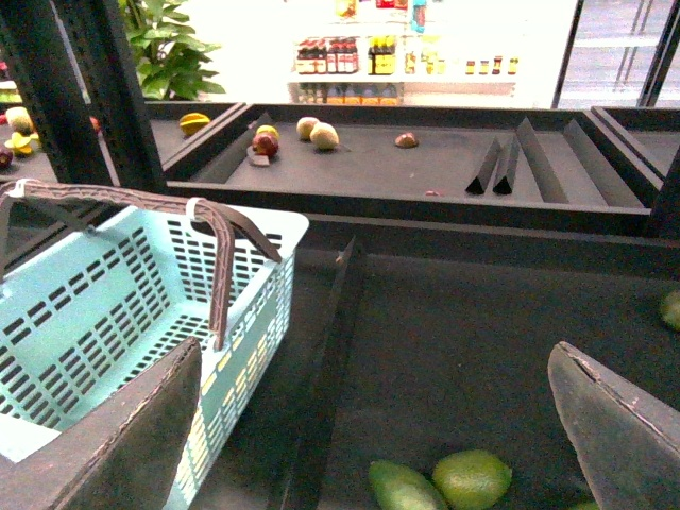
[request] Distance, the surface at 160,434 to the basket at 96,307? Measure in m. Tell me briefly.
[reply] About 0.549 metres.
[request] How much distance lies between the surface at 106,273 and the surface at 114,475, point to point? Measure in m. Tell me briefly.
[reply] Approximately 0.562 metres.
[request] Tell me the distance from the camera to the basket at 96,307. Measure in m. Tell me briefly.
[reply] 0.549 metres from the camera.
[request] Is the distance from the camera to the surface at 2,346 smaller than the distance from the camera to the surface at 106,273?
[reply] yes
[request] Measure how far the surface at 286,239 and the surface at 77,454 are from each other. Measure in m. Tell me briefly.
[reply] Roughly 0.465 metres.
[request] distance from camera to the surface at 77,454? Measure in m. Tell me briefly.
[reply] Approximately 0.064 metres.
